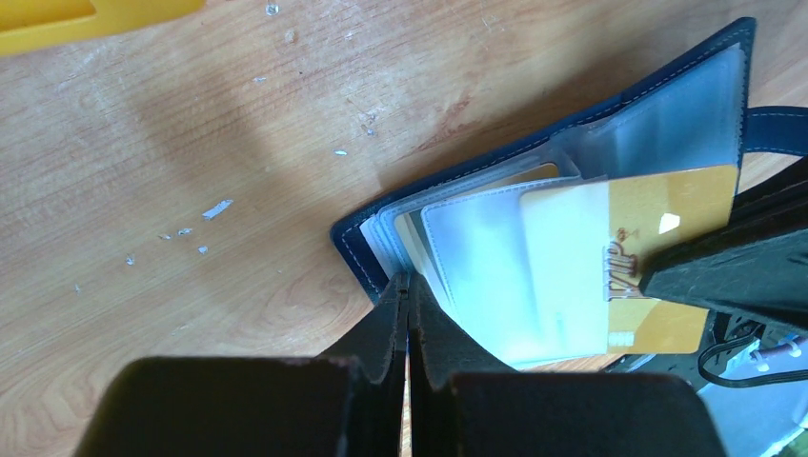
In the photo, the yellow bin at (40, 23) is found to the left of the gripper.
